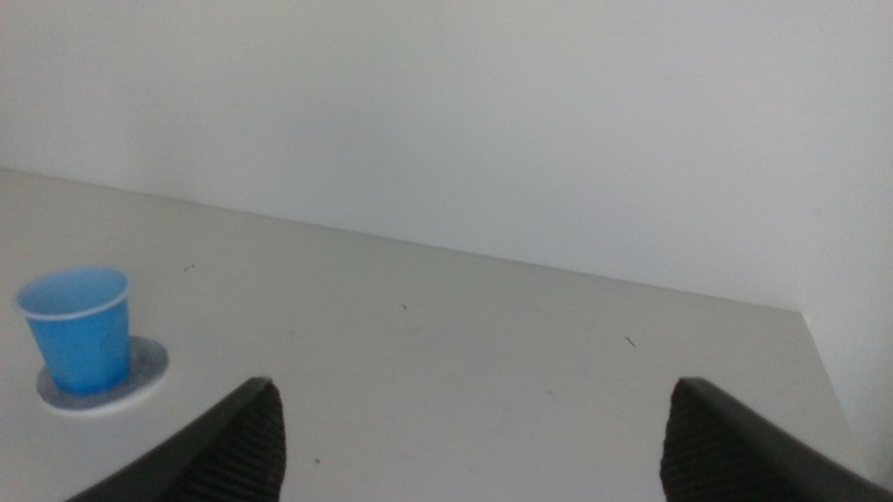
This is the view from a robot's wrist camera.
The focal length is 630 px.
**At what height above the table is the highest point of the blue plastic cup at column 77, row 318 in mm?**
80 mm

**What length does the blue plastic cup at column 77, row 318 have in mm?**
89 mm

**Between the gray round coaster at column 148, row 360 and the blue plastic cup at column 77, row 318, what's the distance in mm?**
85 mm

